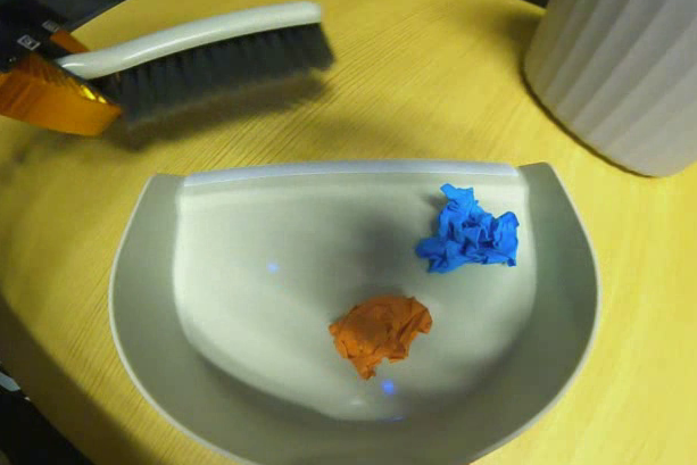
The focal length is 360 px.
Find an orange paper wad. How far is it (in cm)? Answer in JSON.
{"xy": [380, 331], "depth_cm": 16.9}
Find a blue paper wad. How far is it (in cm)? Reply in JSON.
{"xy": [469, 231], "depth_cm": 17.1}
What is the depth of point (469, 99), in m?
0.254
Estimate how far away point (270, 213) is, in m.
0.184
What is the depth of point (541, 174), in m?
0.168
